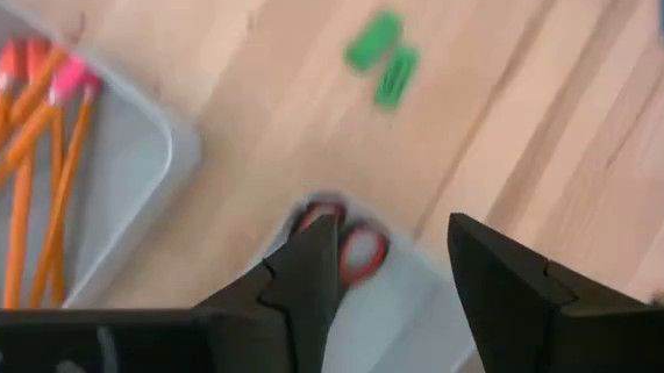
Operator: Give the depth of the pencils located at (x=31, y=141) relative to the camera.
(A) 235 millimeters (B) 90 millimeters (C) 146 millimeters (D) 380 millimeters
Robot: A
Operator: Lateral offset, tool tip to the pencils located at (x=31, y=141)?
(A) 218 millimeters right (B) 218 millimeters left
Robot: B
